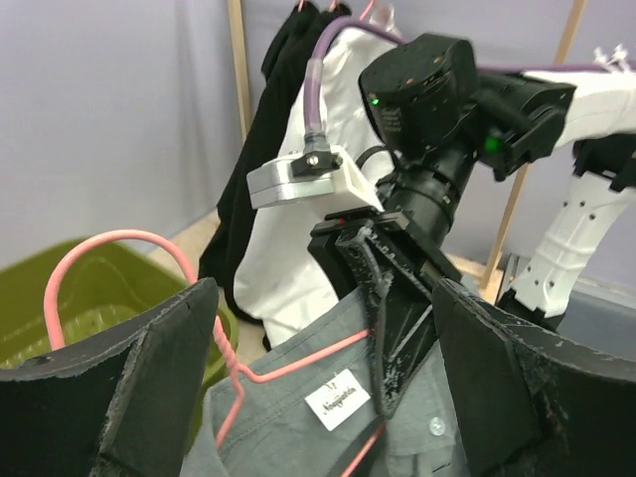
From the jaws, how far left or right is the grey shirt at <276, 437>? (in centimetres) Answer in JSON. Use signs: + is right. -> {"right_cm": -2.7}
